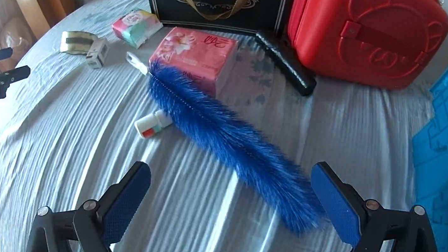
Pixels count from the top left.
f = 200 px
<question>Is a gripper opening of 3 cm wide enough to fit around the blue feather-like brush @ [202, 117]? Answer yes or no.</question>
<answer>no</answer>
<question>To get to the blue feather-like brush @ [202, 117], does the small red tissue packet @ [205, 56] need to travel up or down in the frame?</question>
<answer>down</answer>
